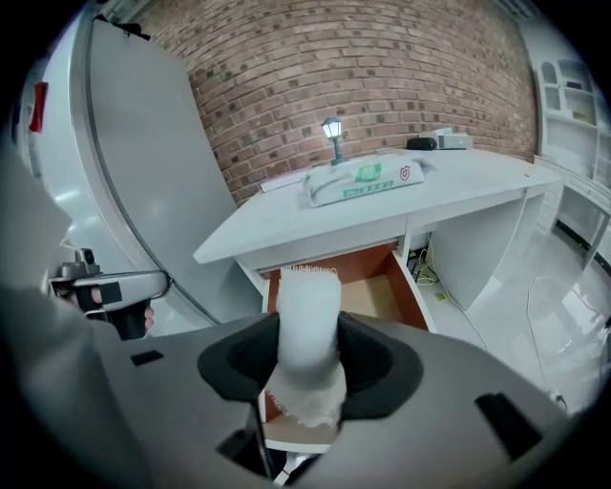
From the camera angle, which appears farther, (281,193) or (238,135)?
(238,135)

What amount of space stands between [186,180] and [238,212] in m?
0.269

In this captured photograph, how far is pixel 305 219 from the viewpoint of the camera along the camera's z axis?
0.174 meters

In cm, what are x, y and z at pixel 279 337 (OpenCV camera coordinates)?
(-2.2, 7.2, 9.7)

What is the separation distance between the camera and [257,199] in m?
0.368

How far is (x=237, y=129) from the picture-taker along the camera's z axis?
526mm

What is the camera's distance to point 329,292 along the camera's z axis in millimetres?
100

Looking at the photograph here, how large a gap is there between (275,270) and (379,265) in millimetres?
233

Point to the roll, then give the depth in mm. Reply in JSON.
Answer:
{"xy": [308, 319], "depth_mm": 93}

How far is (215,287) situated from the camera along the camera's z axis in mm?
404

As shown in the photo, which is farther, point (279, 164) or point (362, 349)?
point (279, 164)

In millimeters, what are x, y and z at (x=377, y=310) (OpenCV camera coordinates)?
(160, 158, 297)

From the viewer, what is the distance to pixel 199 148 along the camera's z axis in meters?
0.432

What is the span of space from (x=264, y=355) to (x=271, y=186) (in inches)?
16.23

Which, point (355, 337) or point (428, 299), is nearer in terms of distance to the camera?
point (355, 337)

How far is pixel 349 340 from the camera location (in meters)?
0.086

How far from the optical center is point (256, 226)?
202 mm

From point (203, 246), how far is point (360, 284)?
0.347m
